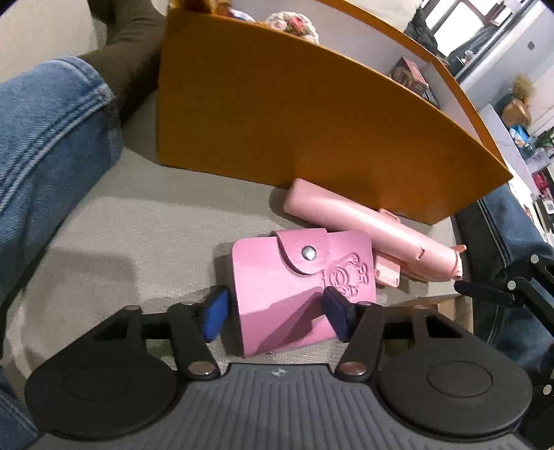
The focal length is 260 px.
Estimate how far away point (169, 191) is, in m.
0.175
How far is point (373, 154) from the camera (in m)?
0.166
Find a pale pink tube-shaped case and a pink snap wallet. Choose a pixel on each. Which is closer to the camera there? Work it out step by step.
Pale pink tube-shaped case: pixel (399, 247), depth: about 18.8 cm
Pink snap wallet: pixel (283, 272), depth: about 15.6 cm
Comparison: 15.6 < 18.8
Closer to the camera: pink snap wallet
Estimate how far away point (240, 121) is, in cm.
14.3
